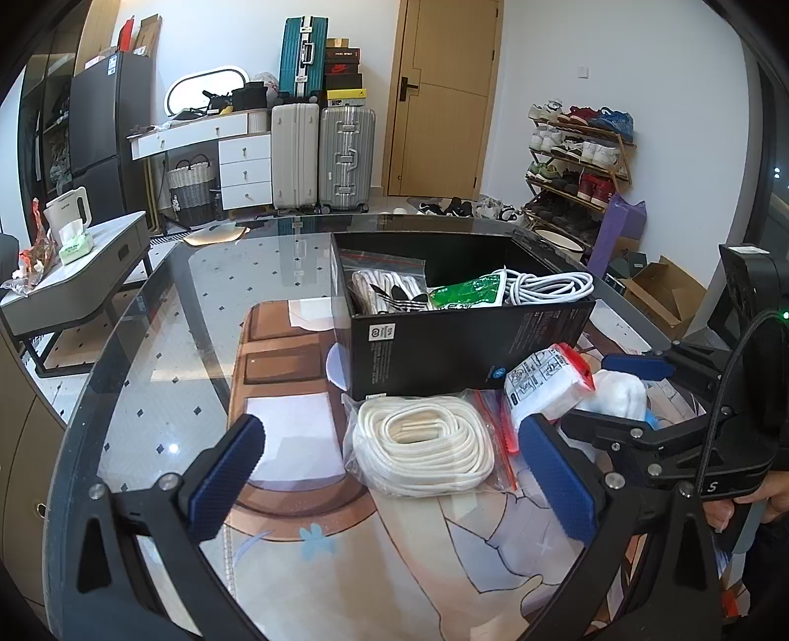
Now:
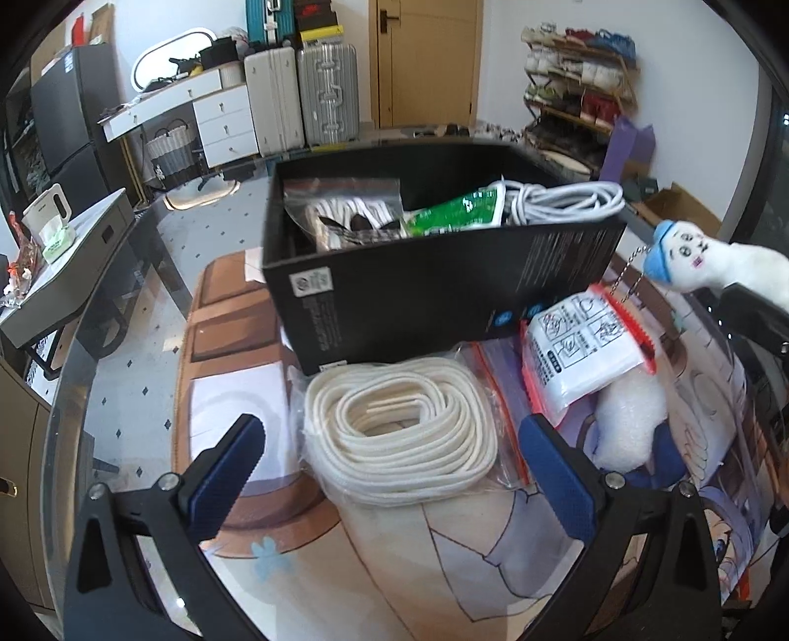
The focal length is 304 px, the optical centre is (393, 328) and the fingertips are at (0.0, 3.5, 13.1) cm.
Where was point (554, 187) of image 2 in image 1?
[543, 275]
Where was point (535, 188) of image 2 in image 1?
[529, 276]
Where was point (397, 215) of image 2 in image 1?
[423, 290]
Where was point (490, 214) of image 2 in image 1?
[494, 295]
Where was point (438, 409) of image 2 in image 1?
[453, 430]
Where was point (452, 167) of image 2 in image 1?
[465, 253]
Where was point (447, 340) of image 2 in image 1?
[457, 387]
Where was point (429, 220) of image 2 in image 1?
[445, 296]
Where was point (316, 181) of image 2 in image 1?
[362, 253]
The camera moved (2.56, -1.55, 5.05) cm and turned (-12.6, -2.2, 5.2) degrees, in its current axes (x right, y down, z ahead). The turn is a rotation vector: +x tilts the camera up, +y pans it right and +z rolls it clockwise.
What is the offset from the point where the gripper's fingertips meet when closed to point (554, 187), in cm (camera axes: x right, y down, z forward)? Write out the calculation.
Match in image 1: (543, 275)
Lens distortion: too large to triangulate
Estimated depth ≈ 16.2 cm
Right of the camera ≈ 10.5 cm
Down from the camera ≈ -9.2 cm
From the fingertips = (right, down, depth) − fingertips = (10.5, -9.2, 16.2) − (0.0, 3.5, 13.1) = (10.5, -12.7, 3.1) cm
Would closing now pinch that exact spot? no
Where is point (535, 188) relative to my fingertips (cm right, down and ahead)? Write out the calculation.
Match in image 1: (529, 276)
Lens distortion: too large to triangulate
Estimated depth ≈ 15.5 cm
Right of the camera ≈ 8.6 cm
Down from the camera ≈ -8.5 cm
From the fingertips = (right, down, depth) − fingertips = (8.6, -8.5, 15.5) − (0.0, 3.5, 13.1) = (8.6, -12.0, 2.4) cm
Would closing now pinch that exact spot? no
